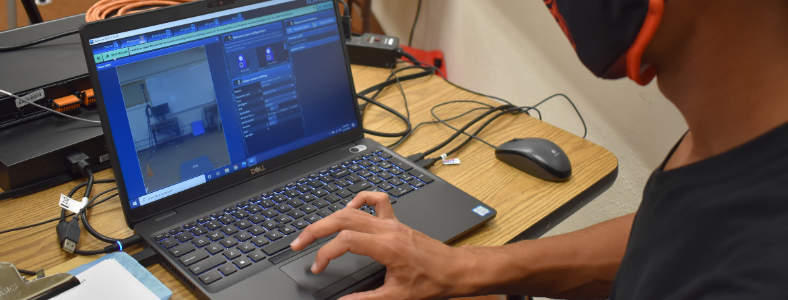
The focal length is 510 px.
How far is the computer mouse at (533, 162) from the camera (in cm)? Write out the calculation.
Opposite edges: (498, 146), (569, 177)
Physical size ≈ 13.8 cm
Apparent size = √((569 - 498)² + (177 - 146)²) = 77 px
Depth = focal length · physical size / apparent size = 510 · 13.8 / 77 = 91.4 cm
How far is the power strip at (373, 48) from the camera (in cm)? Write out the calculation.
Opposite edges: (347, 47), (400, 53)
Physical size ≈ 13.7 cm
Apparent size = √((400 - 347)² + (53 - 47)²) = 53 px
Depth = focal length · physical size / apparent size = 510 · 13.7 / 53 = 131.8 cm
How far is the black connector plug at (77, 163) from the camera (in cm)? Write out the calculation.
Opposite edges: (65, 164), (90, 164)
Physical size ≈ 4.1 cm
Apparent size = 90 - 65 = 25 px
Depth = focal length · physical size / apparent size = 510 · 4.1 / 25 = 83.6 cm
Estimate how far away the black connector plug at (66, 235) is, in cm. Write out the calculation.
Opposite edges: (72, 219), (72, 253)
Physical size ≈ 4.7 cm
Apparent size = 253 - 219 = 34 px
Depth = focal length · physical size / apparent size = 510 · 4.7 / 34 = 70.5 cm
